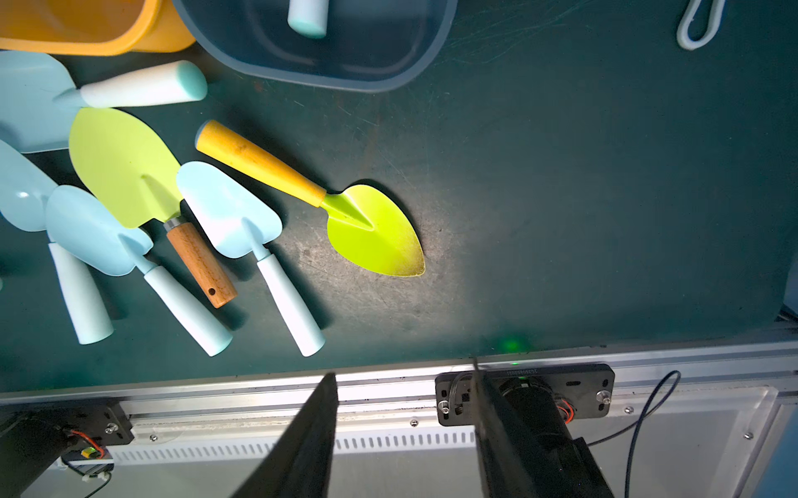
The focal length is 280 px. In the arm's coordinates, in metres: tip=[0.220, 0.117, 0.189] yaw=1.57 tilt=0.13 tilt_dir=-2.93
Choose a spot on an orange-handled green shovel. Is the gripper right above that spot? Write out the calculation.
Orange-handled green shovel: pixel (370, 229)
Spot straight below the gripper: (410, 227)
Offset right in the image ≈ -0.039 m
Offset up in the image ≈ -0.003 m
Image right, in the arm's axes = (cos(yaw), sin(yaw)) = (cos(1.57), sin(1.57)) = (0.001, 1.000)
Image up, in the arm's axes = (-sin(yaw), cos(yaw)) = (-1.000, 0.001)
Move = offset right × image right + offset up × image up = -0.039 × (0.001, 1.000) + (-0.003) × (-1.000, 0.001) = (0.003, -0.039) m
Target = tip + move = (0.220, 0.117) + (0.003, -0.039) = (0.223, 0.078) m
Distance to move = √(0.003² + (-0.039)²) = 0.039 m
Lined up (within 0.02 m)? 0.039 ≥ 0.02, so no
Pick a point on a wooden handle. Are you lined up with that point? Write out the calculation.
Wooden handle: pixel (220, 142)
Spot straight below the gripper: (410, 227)
Offset right in the image ≈ -0.147 m
Offset up in the image ≈ 0.071 m
Image right, in the arm's axes = (cos(yaw), sin(yaw)) = (cos(1.57), sin(1.57)) = (0.001, 1.000)
Image up, in the arm's axes = (-sin(yaw), cos(yaw)) = (-1.000, 0.001)
Move = offset right × image right + offset up × image up = -0.147 × (0.001, 1.000) + 0.071 × (-1.000, 0.001) = (-0.071, -0.147) m
Target = tip + move = (0.220, 0.117) + (-0.071, -0.147) = (0.149, -0.030) m
Distance to move = √((-0.071)² + (-0.147)²) = 0.163 m
Lined up (within 0.02 m)? 0.163 ≥ 0.02, so no
